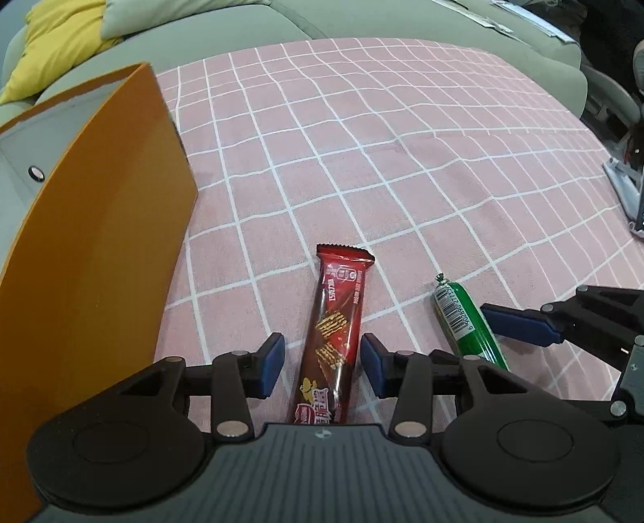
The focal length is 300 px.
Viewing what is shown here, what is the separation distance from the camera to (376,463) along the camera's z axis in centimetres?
4.9

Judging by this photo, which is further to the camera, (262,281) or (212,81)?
(212,81)

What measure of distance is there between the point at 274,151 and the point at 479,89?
11.58 inches

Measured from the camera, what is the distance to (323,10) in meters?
0.50

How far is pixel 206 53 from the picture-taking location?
37.1cm

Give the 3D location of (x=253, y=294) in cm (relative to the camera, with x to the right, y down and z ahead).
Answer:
(-4.0, 1.9, 17.4)

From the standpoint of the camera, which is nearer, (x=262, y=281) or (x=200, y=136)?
(x=262, y=281)

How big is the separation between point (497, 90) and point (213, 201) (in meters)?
0.40

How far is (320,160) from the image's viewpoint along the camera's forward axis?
231mm

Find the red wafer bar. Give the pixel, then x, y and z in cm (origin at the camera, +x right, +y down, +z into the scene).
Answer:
(335, 342), at (0.7, 3.8, 13.9)

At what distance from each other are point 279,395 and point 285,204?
0.412ft

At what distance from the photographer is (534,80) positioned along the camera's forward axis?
552 millimetres

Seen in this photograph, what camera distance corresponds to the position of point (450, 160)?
9.20 inches

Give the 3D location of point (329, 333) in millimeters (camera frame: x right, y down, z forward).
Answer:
(4, 34, 142)

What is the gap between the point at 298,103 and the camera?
0.27 m

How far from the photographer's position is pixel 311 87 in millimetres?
292

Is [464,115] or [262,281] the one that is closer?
[262,281]

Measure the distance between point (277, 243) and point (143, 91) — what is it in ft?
0.42

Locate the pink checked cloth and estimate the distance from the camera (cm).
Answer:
[402,160], 23.2 cm

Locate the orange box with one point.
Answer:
(102, 249)
